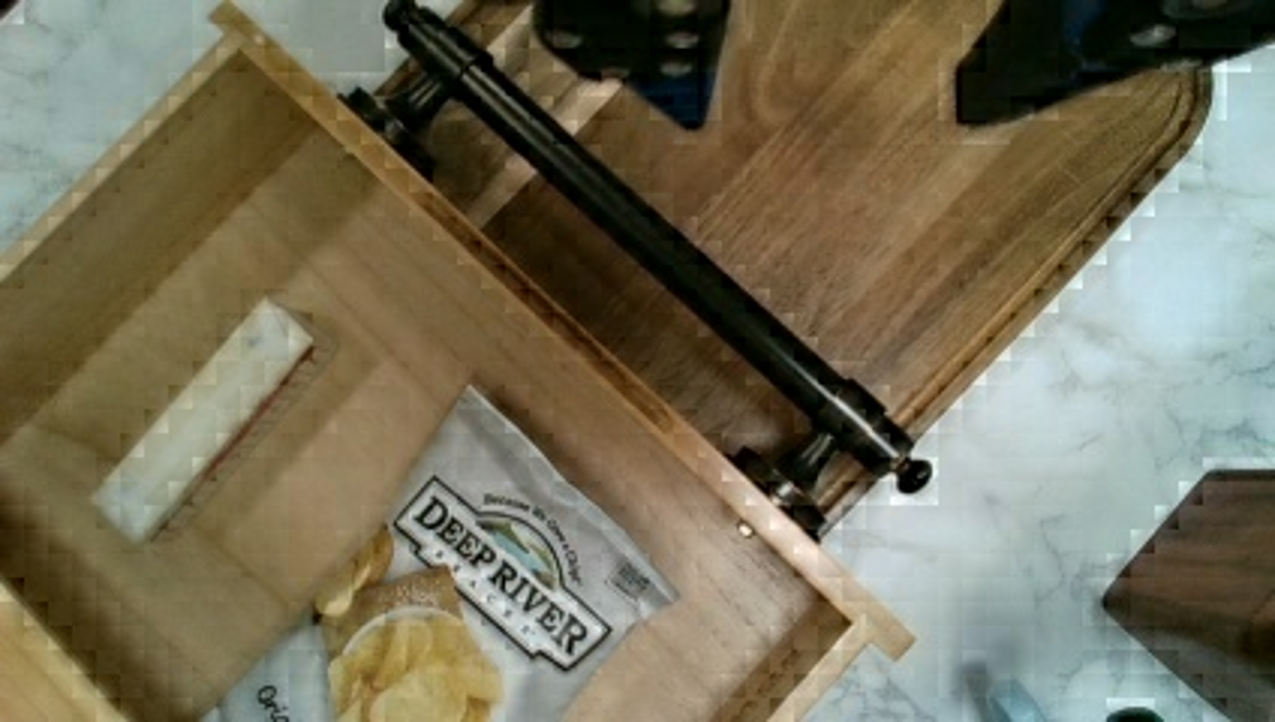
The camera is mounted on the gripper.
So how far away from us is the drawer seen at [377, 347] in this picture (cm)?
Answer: 43.7 centimetres
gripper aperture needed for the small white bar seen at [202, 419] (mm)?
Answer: 30 millimetres
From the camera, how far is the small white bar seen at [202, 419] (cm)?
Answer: 40.1 centimetres
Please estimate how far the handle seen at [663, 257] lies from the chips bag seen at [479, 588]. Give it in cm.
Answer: 15.7 centimetres
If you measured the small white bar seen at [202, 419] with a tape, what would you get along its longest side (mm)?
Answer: 112 millimetres
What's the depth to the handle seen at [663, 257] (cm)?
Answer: 38.0 centimetres
